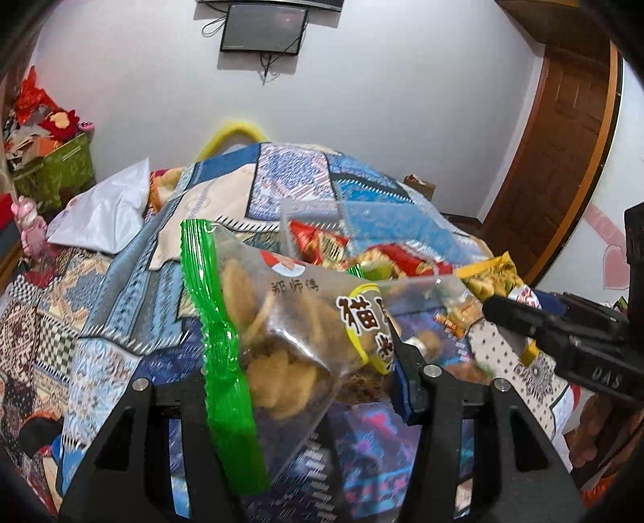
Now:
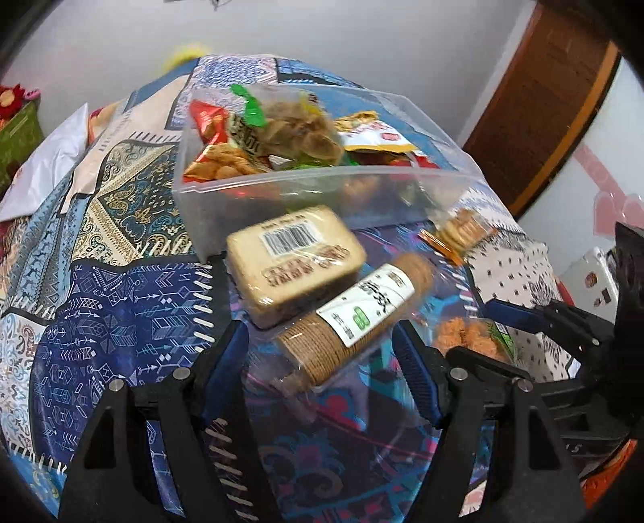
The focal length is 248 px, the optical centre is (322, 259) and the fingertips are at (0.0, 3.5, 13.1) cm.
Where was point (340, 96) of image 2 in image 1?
[385, 211]
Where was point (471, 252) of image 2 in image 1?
[471, 327]
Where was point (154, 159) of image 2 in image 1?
[239, 245]
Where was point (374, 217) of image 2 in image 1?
[406, 306]
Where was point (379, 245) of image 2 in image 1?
[409, 325]
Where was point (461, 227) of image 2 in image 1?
[464, 311]
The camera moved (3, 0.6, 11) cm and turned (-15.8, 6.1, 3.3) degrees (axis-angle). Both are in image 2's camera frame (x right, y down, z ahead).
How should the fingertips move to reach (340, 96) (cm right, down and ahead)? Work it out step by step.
Match in image 1: (385, 211)
Lens distortion: too large to triangulate
Depth ≈ 24.6 cm
Right of the camera ≈ 2.1 cm
Down from the camera ≈ -19.2 cm
From the fingertips = (right, down, depth) − fingertips = (2.1, -19.2, 24.6) − (0.0, 3.5, 13.1) = (2.1, -22.7, 11.5) cm
Is that point where the fingertips would close? no
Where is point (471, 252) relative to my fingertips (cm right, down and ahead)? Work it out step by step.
Match in image 1: (471, 327)
Lens distortion: too large to triangulate
Depth ≈ 21.9 cm
Right of the camera ≈ 15.1 cm
Down from the camera ≈ -0.8 cm
From the fingertips = (right, down, depth) − fingertips = (15.1, -0.8, 21.9) − (0.0, 3.5, 13.1) = (15.1, -4.3, 8.8) cm
Is that point where the fingertips would close? no
